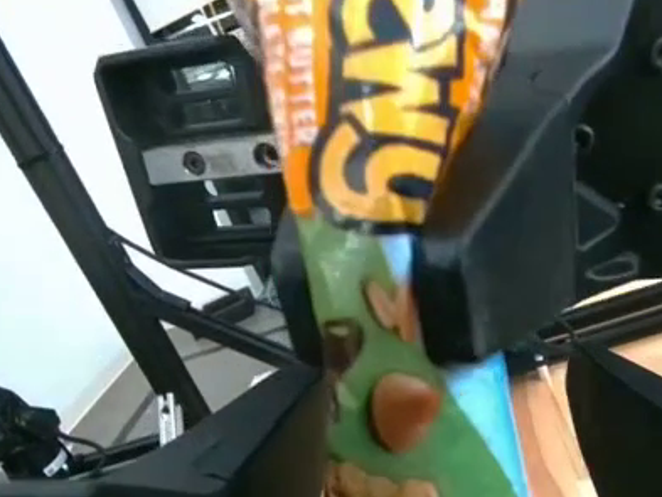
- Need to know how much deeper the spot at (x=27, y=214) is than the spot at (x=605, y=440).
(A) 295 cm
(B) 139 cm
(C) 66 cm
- (A) 295 cm
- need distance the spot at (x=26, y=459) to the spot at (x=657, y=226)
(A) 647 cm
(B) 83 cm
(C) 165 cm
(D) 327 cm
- (B) 83 cm
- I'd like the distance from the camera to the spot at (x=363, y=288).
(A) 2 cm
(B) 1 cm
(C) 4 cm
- (C) 4 cm
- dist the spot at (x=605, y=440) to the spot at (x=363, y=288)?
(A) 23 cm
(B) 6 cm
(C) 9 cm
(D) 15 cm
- (B) 6 cm
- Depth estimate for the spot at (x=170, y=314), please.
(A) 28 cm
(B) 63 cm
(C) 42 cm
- (B) 63 cm
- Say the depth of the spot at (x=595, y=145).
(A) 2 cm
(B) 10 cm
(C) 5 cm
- (B) 10 cm
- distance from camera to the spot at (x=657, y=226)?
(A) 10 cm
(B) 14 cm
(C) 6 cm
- (A) 10 cm
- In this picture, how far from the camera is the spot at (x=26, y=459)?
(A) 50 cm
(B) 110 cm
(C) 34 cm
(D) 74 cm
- (D) 74 cm
